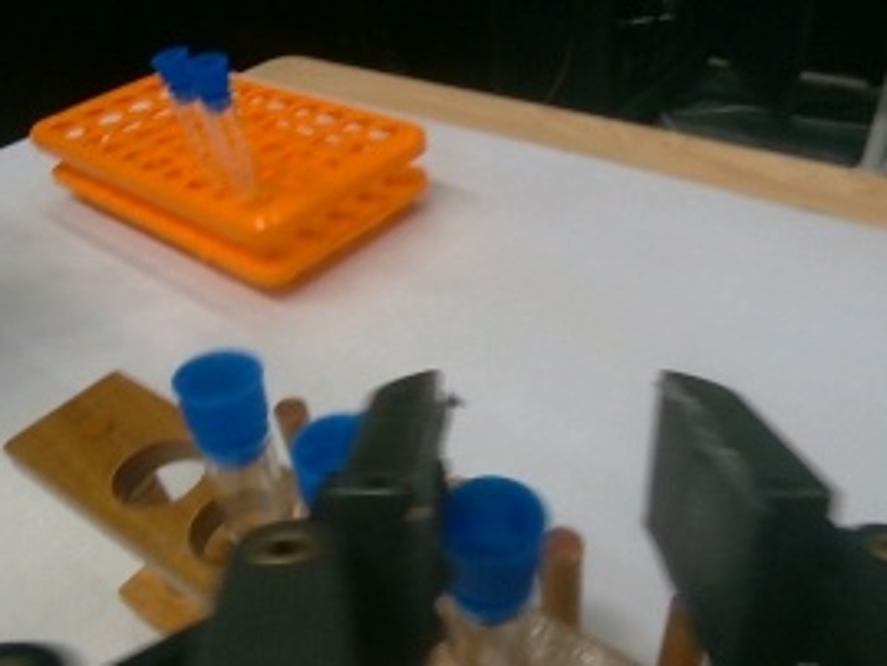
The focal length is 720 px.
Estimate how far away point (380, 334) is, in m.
0.341
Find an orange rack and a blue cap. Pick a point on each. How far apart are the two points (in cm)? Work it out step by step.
Orange rack: pixel (341, 173), depth ≈ 36.5 cm
Blue cap: pixel (496, 512), depth ≈ 8.6 cm
Difference across the image ≈ 14.7 cm
Depth difference = 36.5 - 8.6 = 27.9 cm
Straight-line distance = √(difference across the image² + depth difference²) = √(14.7² + 27.9²) = 31.5 cm
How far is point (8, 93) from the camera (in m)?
1.036
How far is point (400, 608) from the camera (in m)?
0.078
